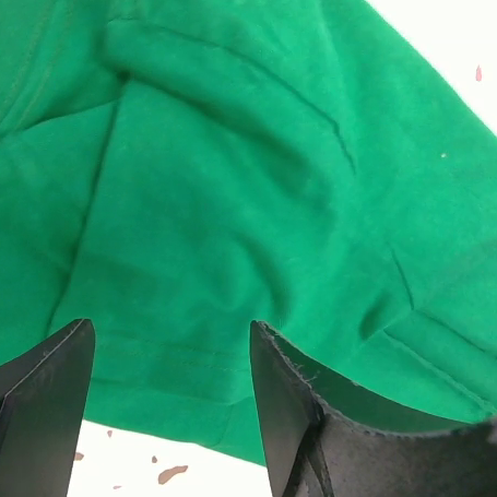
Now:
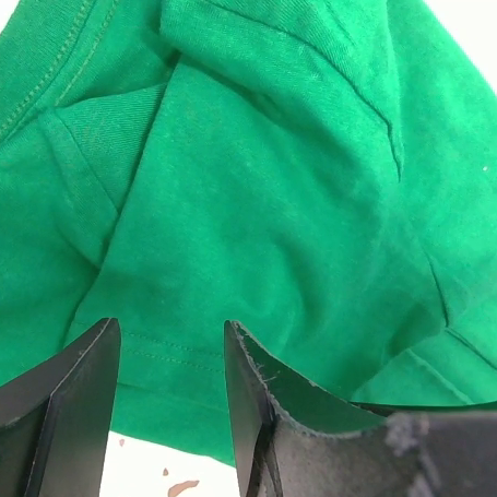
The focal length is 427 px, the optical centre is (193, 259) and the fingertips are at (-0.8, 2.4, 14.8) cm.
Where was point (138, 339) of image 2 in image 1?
[115, 337]
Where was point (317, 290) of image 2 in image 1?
[281, 282]
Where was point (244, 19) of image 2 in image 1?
[182, 37]
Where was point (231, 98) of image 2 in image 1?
[180, 110]
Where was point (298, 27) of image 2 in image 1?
[233, 42]
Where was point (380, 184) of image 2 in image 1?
[332, 180]
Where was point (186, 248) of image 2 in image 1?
[151, 251]
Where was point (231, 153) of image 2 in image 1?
[185, 160]
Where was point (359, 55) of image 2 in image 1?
[297, 62]
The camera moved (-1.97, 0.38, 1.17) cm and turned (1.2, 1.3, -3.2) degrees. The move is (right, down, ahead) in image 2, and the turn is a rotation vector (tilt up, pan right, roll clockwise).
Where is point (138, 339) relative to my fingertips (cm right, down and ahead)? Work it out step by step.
In image 1: (115, 337)
Lens distortion: small
Without the rotation = (115, 337) rotated by (-1.2, -1.3, 3.2) degrees = (100, 342)
Disparity in x = 100 - 138 = -38 px
Pixels from centre = 100 - 193 = -93 px
Depth = (focal length * move right - pixels from centre * move ahead) / disparity = (427 * (-1.97) - (-93) * 1.17) / (-38) = (-841.19 - (-108.81)) / (-38) = -732.38 / (-38) = 19.3 cm
Right of the camera = (x - centre x) * depth / focal length = (138 - 193) * 19.3 / 427 = -2.5 cm
Down from the camera = (y - centre y) * depth / focal length = (339 - 259) * 19.3 / 427 = 3.6 cm
From the fingertips = (right, down, depth) - fingertips = (-2.5, 3.6, 19.3) - (-0.8, 2.4, 14.8) = (-1.7, 1.2, 4.5) cm
Would closing now pinch that exact spot? no
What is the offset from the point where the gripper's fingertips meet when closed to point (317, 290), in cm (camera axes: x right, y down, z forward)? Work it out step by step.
In image 1: (281, 282)
Lens distortion: small
Without the rotation = (281, 282) rotated by (-1.2, -1.3, 3.2) degrees = (269, 295)
Disparity in x = 269 - 317 = -48 px
Pixels from centre = 269 - 193 = 76 px
Depth = (focal length * move right - pixels from centre * move ahead) / disparity = (427 * (-1.97) - 76 * 1.17) / (-48) = (-841.19 - 88.92) / (-48) = -930.11 / (-48) = 19.4 cm
Right of the camera = (x - centre x) * depth / focal length = (317 - 193) * 19.4 / 427 = 5.6 cm
Down from the camera = (y - centre y) * depth / focal length = (290 - 259) * 19.4 / 427 = 1.4 cm
From the fingertips = (right, down, depth) - fingertips = (5.6, 1.4, 19.4) - (-0.8, 2.4, 14.8) = (6.4, -1.0, 4.6) cm
Would closing now pinch that exact spot? no
